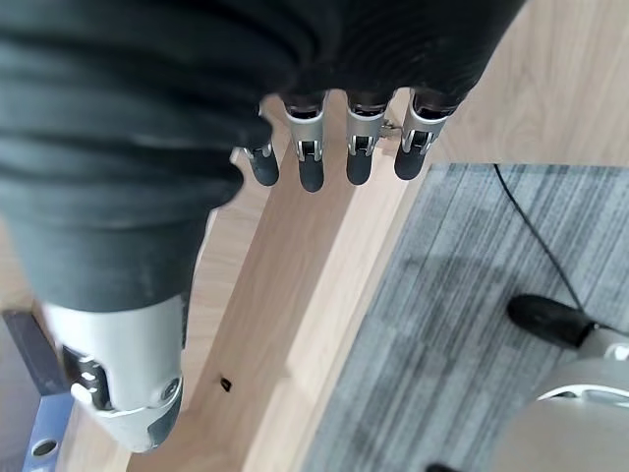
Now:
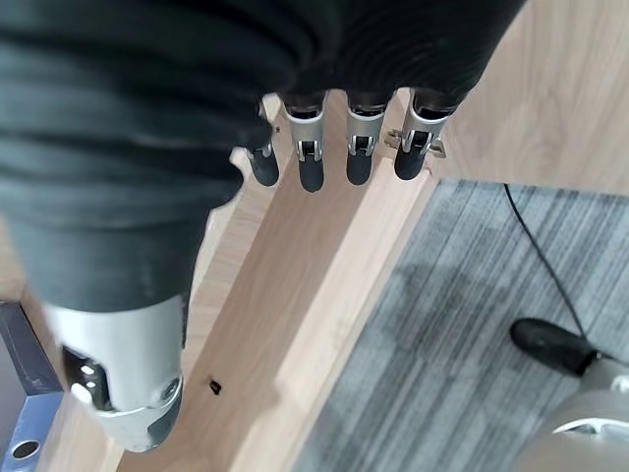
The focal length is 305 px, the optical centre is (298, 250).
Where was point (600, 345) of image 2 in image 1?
[598, 316]
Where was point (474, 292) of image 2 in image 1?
[469, 274]
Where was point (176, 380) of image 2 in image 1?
on the gripper
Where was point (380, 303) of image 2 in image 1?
[379, 291]
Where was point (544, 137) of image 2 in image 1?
[522, 115]
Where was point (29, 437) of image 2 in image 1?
[47, 435]
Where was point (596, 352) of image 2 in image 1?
[593, 323]
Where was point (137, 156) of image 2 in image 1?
on the gripper
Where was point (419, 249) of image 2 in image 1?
[413, 236]
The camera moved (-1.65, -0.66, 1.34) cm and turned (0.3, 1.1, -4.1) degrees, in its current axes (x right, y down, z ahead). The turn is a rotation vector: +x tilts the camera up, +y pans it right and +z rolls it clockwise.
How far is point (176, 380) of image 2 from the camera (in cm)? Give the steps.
Same point in image 1: it moves with the camera, so can't triangulate
Depth ≈ 7.3 cm
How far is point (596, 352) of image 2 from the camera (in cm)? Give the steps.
Same point in image 1: (593, 323)
Lens distortion: small
Without the rotation = (593, 323) rotated by (-0.3, -1.1, 4.1) degrees = (576, 344)
Parallax in x = 576 − 596 = -20 px
Pixels from centre = 576 − 298 = 278 px
Depth = (focal length × move right − pixels from centre × move ahead) / parallax = (305 × (-1.65) − 278 × 1.34) / (-20) = (-503.25 − 372.52) / (-20) = -875.77 / (-20) = 43.8 cm
